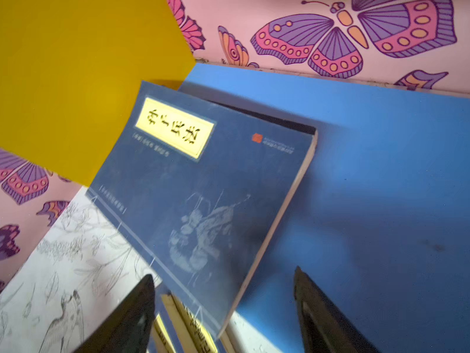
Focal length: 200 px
**Question:** How far and in which direction is the yellow label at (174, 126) from the gripper's fingertips? Give it as x, y, z in cm using camera axes x right, y down, z forward.
**Answer:** (-4.4, -8.9, 8.7)

**Question:** Describe the navy book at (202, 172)'s position with the gripper's fingertips as the reference point: three values x, y, z in cm, camera axes x right, y down, z forward.
**Answer:** (-1.6, -5.0, 6.2)

